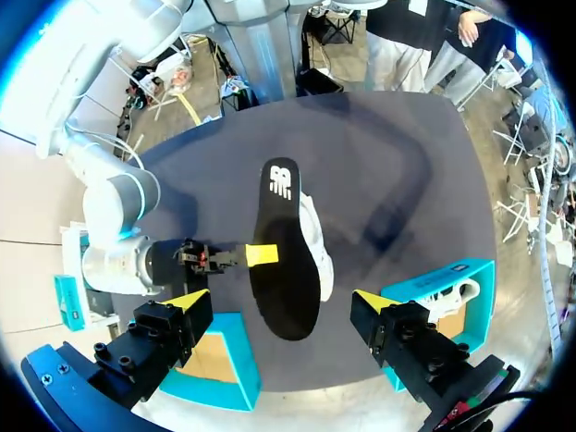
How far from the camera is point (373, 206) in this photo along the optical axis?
515 mm

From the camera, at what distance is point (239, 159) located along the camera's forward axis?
1.877ft

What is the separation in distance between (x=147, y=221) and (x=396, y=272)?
0.846 metres

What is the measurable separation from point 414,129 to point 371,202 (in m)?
0.335

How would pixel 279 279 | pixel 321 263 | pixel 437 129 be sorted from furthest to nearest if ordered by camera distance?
pixel 437 129 > pixel 321 263 > pixel 279 279

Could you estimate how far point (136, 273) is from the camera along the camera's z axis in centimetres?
20.7

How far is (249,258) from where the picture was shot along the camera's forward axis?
8.97 inches

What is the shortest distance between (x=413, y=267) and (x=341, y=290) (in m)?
0.232

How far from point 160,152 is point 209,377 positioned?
0.876m

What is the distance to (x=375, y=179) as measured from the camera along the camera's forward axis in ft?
1.714

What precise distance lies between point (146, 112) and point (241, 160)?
2181 millimetres

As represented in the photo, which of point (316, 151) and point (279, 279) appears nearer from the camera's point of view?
point (279, 279)

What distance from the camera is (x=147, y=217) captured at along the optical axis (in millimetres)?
587

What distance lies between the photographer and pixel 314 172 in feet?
1.783

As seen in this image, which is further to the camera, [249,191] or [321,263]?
[249,191]

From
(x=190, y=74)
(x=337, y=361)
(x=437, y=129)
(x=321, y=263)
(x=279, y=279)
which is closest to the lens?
(x=279, y=279)

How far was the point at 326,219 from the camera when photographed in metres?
0.524

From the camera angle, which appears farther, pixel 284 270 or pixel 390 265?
pixel 390 265

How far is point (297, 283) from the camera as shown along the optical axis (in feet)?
0.759

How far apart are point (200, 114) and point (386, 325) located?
6.414ft

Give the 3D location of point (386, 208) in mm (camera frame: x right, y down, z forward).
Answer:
(283, -22, 510)

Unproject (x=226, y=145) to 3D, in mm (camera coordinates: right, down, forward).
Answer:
(-196, -228, 583)

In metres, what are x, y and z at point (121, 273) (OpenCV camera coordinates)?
(-0.250, 0.085, 0.205)
